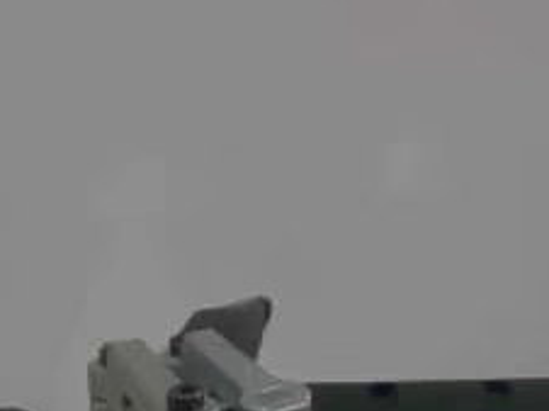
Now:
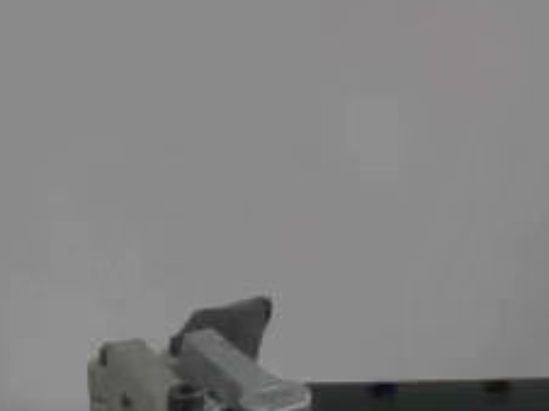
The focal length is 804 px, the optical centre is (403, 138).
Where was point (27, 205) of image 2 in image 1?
[97, 253]
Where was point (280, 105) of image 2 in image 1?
[333, 149]
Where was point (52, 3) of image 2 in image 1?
[116, 60]
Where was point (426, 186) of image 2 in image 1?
[478, 223]
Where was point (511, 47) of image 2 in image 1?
out of view
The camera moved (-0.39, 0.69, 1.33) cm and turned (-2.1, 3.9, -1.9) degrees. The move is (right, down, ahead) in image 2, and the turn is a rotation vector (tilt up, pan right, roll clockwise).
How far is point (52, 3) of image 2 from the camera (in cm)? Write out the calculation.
Match in image 1: (116, 60)
Lens distortion: small
With the camera's turn undone = (116, 60) rotated by (2.1, -3.9, 1.9) degrees = (55, 17)
Disparity in y = 17 − 3 = 14 px
Pixels from centre = 17 − 138 = -121 px
Depth = (focal length × move down − pixels from centre × move ahead) ÷ disparity = (804 × 0.69 − (-121) × 1.33) ÷ 14 = (554.76 − (-160.93)) ÷ 14 = 715.69 ÷ 14 = 51.1 cm
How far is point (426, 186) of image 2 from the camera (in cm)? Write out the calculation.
Match in image 1: (478, 223)
Lens distortion: small
With the camera's turn undone = (478, 223) rotated by (2.1, -3.9, 1.9) degrees = (421, 195)
Disparity in y = 195 − 186 = 9 px, too small to triangulate
Estimated depth ≈ 58.2 cm
